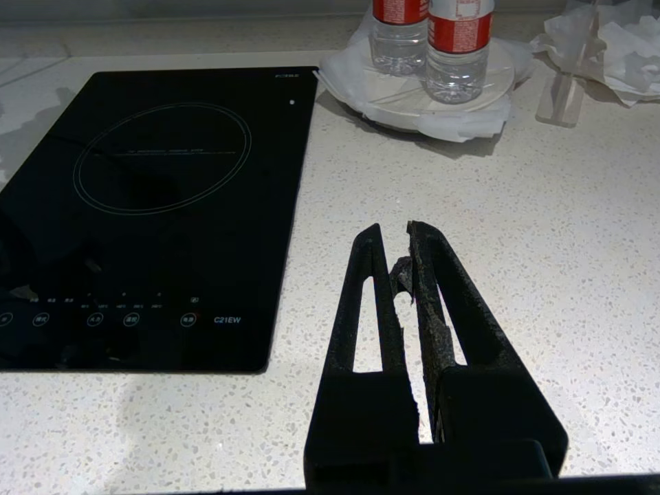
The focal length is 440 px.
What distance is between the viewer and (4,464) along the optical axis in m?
0.309

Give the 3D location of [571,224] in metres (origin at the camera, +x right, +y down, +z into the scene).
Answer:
(0.221, -0.021, 0.386)

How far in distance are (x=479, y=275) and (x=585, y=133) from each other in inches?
9.34

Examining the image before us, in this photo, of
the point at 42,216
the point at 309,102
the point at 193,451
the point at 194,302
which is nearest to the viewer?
the point at 193,451

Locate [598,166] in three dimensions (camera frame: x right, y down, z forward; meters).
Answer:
(0.274, -0.083, 0.428)

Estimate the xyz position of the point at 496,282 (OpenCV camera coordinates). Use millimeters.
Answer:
(137, 29, 355)

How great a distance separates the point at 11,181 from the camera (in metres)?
0.500

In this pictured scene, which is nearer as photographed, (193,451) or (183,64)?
(193,451)

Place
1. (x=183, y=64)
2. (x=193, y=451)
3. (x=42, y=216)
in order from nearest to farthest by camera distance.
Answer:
(x=193, y=451), (x=42, y=216), (x=183, y=64)

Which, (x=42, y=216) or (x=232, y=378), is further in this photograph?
(x=42, y=216)

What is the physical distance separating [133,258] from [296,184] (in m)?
0.164

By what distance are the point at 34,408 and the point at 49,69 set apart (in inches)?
20.24

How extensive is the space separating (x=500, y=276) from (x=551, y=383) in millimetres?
94

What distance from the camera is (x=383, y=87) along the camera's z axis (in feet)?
1.630

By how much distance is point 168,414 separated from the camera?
31.6 cm

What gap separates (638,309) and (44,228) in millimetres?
532

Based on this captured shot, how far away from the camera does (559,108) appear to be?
0.482 meters

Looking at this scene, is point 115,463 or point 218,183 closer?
point 115,463

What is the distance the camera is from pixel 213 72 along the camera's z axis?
0.604 meters

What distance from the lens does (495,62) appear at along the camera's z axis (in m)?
0.483

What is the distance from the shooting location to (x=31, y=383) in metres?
0.344

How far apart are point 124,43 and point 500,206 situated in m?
0.568

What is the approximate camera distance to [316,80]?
573 mm
